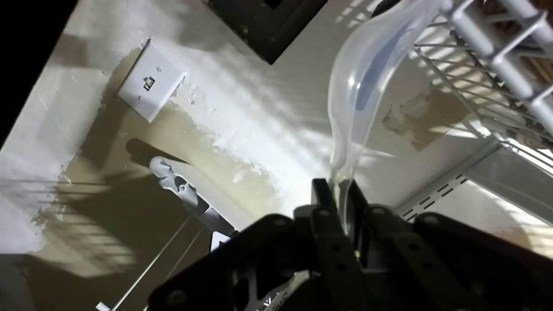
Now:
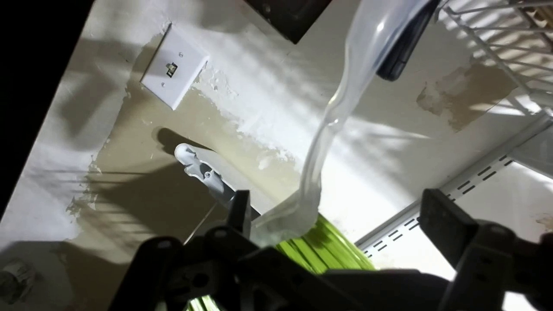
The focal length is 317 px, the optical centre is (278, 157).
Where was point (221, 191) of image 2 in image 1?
[195, 204]
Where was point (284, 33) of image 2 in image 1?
[260, 54]
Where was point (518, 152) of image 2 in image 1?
[472, 171]
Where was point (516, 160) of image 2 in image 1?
[470, 179]
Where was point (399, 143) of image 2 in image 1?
[367, 160]
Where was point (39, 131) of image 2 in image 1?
[6, 139]
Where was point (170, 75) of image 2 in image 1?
[147, 88]
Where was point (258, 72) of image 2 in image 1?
[235, 89]
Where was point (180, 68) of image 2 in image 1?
[157, 82]
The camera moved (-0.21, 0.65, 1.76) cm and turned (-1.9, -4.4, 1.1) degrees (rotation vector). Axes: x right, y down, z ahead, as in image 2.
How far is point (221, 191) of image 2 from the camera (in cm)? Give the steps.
Match in image 1: (195, 204)
Lens distortion: small
With the camera's turn undone = (195, 204) rotated by (1.9, 4.4, -1.1) degrees = (222, 194)
Disparity in y = 194 − 191 = 3 px, too small to triangulate
Estimated depth ≈ 47.4 cm
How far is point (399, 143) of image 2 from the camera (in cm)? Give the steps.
Match in image 1: (367, 160)
Lens distortion: small
With the camera's turn undone = (367, 160) rotated by (1.9, 4.4, -1.1) degrees = (394, 147)
Disparity in x = 394 − 399 = -5 px, too small to triangulate
Estimated depth ≈ 46.2 cm
